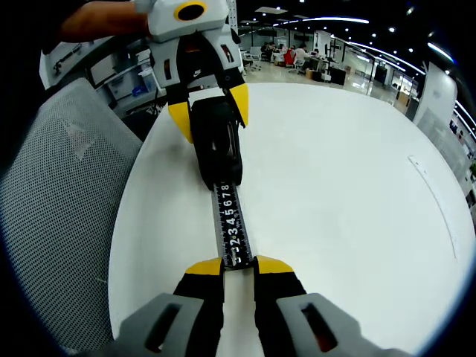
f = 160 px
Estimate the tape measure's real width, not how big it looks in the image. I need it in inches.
1.0
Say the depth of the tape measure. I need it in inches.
4.4
